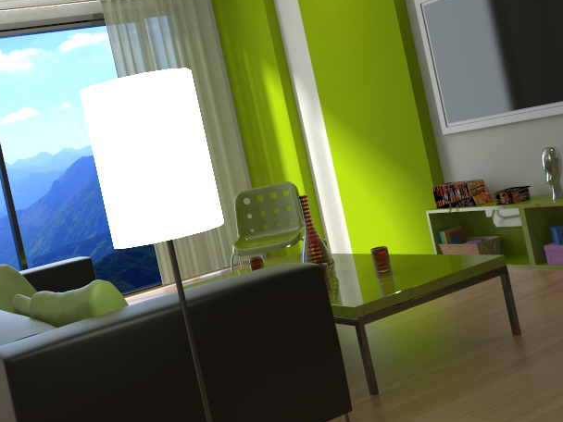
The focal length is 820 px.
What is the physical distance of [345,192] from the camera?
6538 millimetres

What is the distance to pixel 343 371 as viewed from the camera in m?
2.61

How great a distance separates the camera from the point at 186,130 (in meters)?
1.95

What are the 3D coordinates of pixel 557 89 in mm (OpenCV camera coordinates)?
(1565, -693, 4719)

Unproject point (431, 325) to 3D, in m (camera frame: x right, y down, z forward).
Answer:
(0.72, 0.55, 4.06)

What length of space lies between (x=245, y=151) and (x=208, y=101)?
61 cm

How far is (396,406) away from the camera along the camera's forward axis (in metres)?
3.02

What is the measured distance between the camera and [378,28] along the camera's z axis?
18.9 feet

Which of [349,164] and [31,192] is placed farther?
[31,192]

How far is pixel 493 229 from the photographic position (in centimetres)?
539

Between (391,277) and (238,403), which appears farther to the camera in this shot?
(391,277)

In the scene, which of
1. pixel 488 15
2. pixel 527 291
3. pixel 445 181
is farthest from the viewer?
pixel 445 181

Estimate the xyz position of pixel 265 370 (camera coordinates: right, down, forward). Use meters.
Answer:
(-0.05, 0.47, 2.46)

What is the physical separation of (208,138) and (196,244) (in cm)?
97

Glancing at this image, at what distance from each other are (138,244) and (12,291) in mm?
2472

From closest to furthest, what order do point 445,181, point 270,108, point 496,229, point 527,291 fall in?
point 527,291, point 496,229, point 445,181, point 270,108

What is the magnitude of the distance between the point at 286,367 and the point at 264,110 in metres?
4.98

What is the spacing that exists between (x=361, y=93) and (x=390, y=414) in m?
3.51

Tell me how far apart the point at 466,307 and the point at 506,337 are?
66 cm

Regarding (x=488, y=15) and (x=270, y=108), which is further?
(x=270, y=108)

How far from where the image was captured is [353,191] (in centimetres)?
645

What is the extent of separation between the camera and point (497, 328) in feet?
12.3

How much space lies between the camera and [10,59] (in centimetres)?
1258
